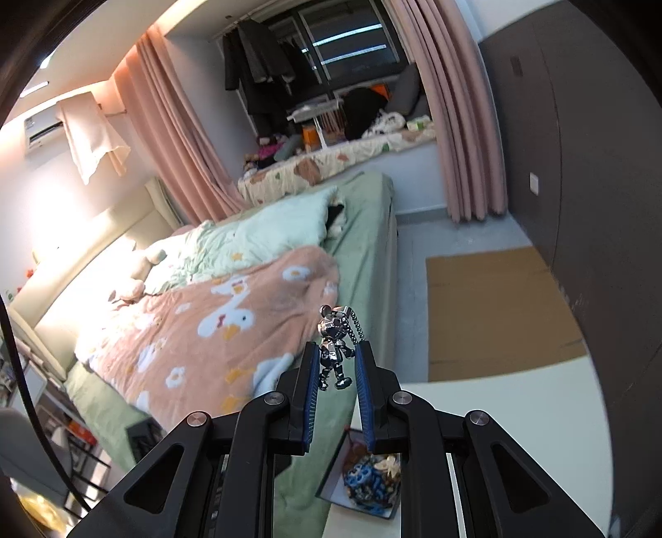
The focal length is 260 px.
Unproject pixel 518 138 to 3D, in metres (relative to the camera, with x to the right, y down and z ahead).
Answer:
(0.965, -0.773, 0.916)

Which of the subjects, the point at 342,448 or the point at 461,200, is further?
the point at 461,200

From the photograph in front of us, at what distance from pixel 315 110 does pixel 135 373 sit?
174.2 cm

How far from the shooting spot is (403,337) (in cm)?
102.7

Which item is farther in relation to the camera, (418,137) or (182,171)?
(182,171)

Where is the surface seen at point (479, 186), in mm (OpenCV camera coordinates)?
(869, -591, 1274)

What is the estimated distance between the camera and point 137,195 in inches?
65.08

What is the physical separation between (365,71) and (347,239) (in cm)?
201.4

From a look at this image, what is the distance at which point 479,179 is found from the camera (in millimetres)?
1246

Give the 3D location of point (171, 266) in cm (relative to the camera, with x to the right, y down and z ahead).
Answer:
(-85.9, -9.7, 114.2)

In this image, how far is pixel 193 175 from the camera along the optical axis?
164.2 centimetres

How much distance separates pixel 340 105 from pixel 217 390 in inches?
70.57

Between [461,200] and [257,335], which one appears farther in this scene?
[461,200]

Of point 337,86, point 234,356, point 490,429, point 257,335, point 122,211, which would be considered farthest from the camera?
point 337,86

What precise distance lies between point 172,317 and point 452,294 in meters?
1.166

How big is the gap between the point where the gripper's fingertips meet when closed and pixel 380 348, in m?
0.584

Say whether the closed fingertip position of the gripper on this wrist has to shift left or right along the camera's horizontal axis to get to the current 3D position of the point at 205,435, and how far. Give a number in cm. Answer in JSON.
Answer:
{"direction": "left", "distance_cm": 3.9}

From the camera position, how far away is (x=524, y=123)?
78.2 centimetres

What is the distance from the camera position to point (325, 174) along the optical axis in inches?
62.96

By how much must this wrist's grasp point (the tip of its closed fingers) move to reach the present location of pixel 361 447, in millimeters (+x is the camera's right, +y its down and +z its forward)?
(38, 203, 192)

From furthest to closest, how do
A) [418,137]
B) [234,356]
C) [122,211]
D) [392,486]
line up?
[122,211] > [418,137] > [234,356] > [392,486]

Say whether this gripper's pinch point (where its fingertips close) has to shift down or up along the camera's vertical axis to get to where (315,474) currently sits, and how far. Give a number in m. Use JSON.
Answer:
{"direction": "down", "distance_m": 0.262}

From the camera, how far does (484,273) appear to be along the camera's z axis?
3.651ft

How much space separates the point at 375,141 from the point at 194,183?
1387 mm

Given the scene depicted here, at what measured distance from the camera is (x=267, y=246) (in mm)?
866

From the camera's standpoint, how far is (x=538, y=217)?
3.150ft

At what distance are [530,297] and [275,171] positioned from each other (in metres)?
1.745
